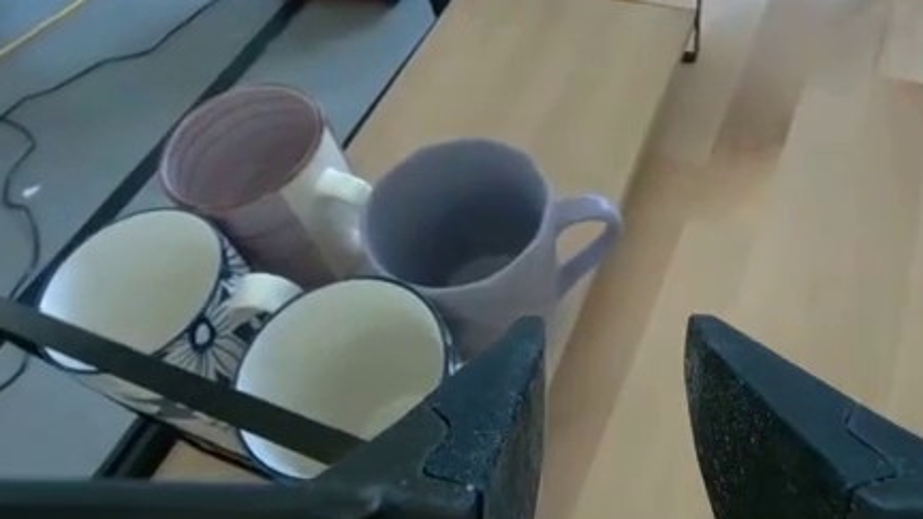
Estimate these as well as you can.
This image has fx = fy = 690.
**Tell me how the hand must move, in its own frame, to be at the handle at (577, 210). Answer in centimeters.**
right 0.2, down 5.0, forward 20.8

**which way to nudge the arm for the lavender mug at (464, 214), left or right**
left

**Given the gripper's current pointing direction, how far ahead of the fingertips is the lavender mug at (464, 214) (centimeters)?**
23.7

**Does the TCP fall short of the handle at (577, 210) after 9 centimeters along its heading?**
Yes.

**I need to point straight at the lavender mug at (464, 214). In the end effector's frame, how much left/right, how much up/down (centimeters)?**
left 5.4, down 6.2

